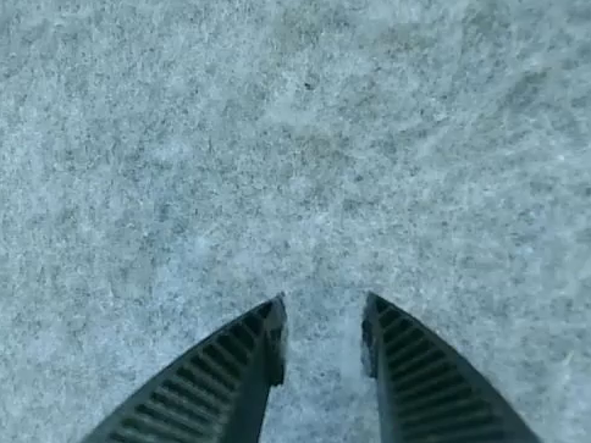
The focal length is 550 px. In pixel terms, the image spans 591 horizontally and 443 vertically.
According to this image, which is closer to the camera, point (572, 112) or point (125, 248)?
point (572, 112)

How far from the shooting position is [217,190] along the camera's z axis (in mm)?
137

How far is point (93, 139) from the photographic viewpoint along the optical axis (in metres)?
0.151

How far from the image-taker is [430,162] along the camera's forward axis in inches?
4.62

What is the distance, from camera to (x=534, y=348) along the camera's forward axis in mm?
111

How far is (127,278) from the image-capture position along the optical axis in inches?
5.84

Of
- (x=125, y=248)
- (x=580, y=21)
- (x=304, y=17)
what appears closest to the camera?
(x=580, y=21)

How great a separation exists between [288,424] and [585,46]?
103 millimetres

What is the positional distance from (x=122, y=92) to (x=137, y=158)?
0.018 metres

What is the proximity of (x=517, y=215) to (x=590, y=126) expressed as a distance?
0.84 inches

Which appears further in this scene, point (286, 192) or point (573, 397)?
point (286, 192)

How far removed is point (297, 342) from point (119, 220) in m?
0.059

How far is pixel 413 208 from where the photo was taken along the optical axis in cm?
11.9

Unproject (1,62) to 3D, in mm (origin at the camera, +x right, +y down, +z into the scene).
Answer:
(-85, -46, 162)

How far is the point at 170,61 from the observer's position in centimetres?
14.1

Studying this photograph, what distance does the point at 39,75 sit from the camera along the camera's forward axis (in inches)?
6.18

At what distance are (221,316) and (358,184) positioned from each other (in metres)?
0.048

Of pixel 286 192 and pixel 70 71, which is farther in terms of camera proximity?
pixel 70 71

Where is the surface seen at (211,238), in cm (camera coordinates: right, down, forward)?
(-2.1, 0.4, 13.8)

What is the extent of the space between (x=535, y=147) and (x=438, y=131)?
0.019 metres

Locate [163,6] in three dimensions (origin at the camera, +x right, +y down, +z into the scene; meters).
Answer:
(-0.033, -0.054, 0.141)

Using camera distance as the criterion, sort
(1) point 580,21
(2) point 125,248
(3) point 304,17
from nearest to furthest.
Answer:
1. (1) point 580,21
2. (3) point 304,17
3. (2) point 125,248

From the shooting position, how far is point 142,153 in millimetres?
145
